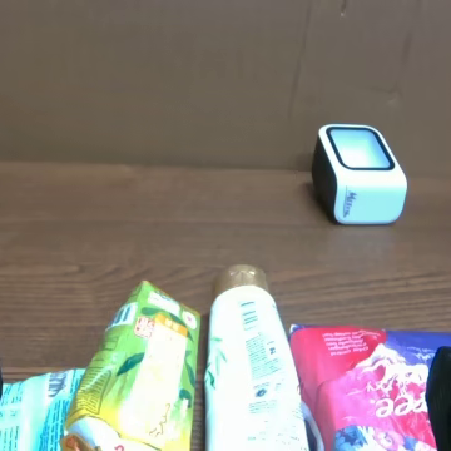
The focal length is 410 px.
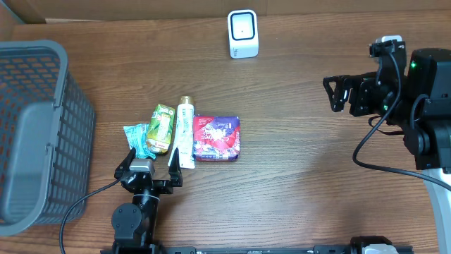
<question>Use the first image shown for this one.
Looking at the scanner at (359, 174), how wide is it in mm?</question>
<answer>About 115 mm.</answer>
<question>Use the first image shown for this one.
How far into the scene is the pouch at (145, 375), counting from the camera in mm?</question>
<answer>About 240 mm.</answer>
